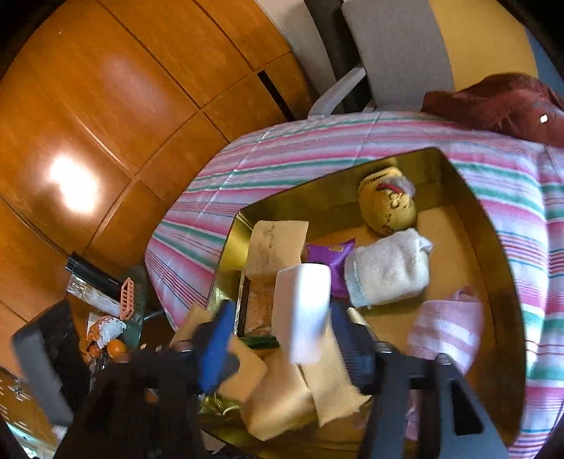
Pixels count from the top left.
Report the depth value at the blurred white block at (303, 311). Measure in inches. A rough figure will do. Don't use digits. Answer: four inches
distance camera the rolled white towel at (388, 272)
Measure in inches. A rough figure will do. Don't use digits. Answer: six inches
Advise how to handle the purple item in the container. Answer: Grip it gently without crushing it.
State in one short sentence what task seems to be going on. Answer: A gripper seems to be picking items from, or placing them into, a container of mixed objects.
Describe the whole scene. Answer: An open container on a striped cloth holds a mix of items, including soft rolled bundles in yellow, pale grey and pink, a small purple item and several tan and white pieces. Dark gripper parts reach in from the bottom of the view. Brown tiles or panels are on the left, and a dark red fabric item lies at the upper right.
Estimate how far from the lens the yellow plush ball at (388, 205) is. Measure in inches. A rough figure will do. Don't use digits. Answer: seven inches
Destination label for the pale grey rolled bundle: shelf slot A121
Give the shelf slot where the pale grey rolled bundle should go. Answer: A121
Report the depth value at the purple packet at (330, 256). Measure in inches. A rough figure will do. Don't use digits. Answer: eight inches
